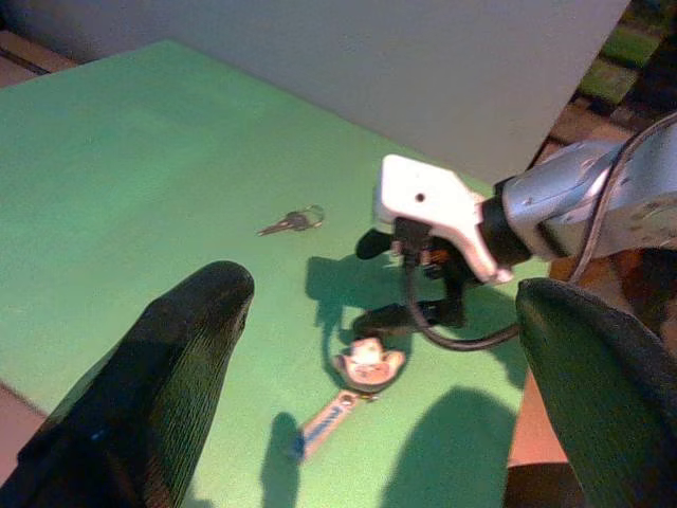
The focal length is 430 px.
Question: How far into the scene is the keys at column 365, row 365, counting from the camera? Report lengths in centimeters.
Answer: About 30.3 centimeters

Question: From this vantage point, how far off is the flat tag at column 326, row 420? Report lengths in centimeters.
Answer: About 28.7 centimeters

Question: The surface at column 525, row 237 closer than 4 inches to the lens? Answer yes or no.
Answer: No

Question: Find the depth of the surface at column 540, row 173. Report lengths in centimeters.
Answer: About 25.1 centimeters

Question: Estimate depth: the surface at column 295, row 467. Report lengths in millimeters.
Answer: About 265 millimeters

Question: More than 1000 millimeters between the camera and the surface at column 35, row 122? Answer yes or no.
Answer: No

